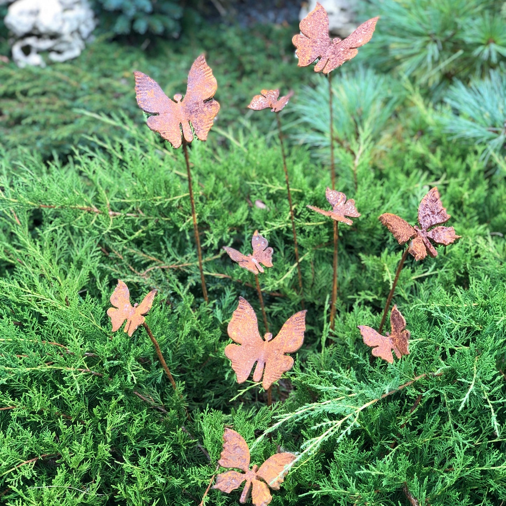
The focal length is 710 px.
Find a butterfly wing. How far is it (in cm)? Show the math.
Location: (200, 98)
Edge pixels: (200, 139), (201, 54)
Size in the image = sqrt((201 - 200)^2 + (139 - 54)^2) = 85 px
Actual size: about 9.9 cm
Distance = focal length * actual size / size in the image = 710 * 9.9 / 85 = 82.7 cm
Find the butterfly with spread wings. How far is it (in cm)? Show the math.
Location: (180, 106)
Edge pixels: (144, 111), (213, 99)
Size in the image = sqrt((213 - 144)^2 + (111 - 99)^2) = 70 px
Actual size: about 8.0 cm
Distance = focal length * actual size / size in the image = 710 * 8.0 / 70 = 81.1 cm
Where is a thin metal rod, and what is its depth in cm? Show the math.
Location: (336, 229)
Edge pixels: (330, 74), (332, 328)
Size in the image = sqrt((332 - 330)^2 + (328 - 74)^2) = 254 px
Actual size: about 35.2 cm
Distance = focal length * actual size / size in the image = 710 * 35.2 / 254 = 98.4 cm
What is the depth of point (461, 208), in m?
1.225
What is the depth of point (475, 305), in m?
0.922
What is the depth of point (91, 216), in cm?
108.6
